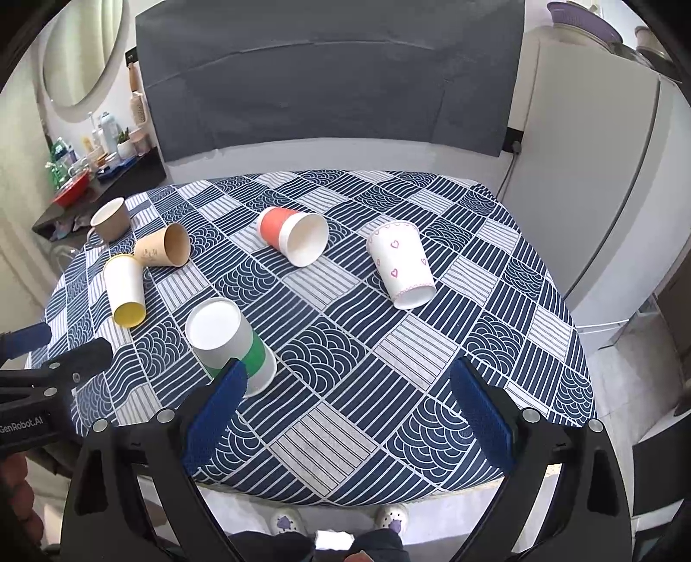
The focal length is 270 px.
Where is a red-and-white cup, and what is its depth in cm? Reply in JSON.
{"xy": [298, 234], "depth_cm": 33.3}
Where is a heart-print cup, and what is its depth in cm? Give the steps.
Location: (394, 247)
Edges: (384, 223), (423, 303)
Apparent span = sqrt((423 - 384)**2 + (303 - 223)**2) = 89 px
Actual span ~ 10.7 cm
Distance = focal length * actual span / apparent span = 270 * 10.7 / 89 = 32.5 cm
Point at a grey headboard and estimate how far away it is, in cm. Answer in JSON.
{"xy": [231, 73], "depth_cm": 51.8}
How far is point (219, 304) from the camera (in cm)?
21.3
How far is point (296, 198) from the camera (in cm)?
48.5
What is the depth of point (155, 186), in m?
0.719
